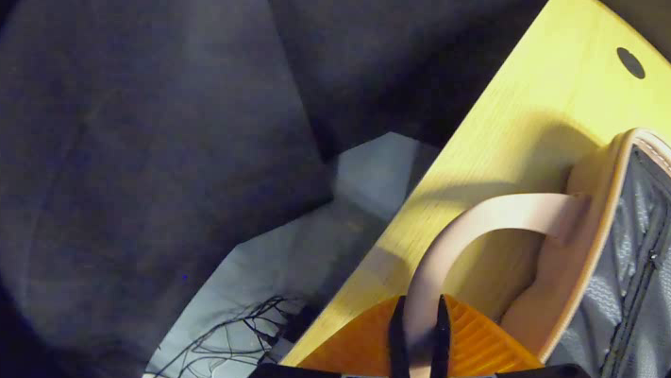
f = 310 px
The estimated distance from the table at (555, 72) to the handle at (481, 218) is 21.9 centimetres.
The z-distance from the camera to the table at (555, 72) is 22.4 centimetres.
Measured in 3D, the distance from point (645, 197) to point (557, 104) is 13.0 centimetres.
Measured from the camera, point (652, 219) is 14.8 centimetres away.
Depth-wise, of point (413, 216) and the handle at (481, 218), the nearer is the handle at (481, 218).
